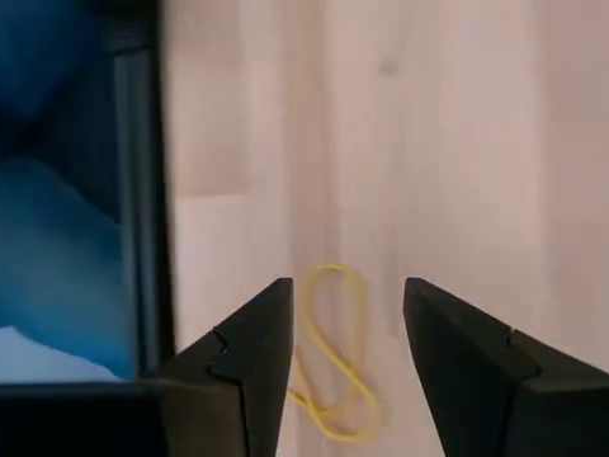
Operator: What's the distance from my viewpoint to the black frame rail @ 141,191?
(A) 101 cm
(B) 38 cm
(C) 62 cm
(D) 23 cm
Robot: D
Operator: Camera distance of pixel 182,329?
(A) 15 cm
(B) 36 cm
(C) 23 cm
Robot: C
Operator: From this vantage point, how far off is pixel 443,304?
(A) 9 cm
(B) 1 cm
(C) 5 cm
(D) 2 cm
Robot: A
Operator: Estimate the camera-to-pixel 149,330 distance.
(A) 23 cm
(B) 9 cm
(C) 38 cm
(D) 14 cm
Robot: A
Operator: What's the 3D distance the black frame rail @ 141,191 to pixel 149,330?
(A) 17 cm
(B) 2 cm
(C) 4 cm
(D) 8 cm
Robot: D
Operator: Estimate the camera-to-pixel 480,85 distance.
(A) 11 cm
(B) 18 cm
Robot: B
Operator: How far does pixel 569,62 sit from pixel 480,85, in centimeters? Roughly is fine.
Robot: 4 cm
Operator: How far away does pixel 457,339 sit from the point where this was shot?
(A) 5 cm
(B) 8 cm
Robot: B
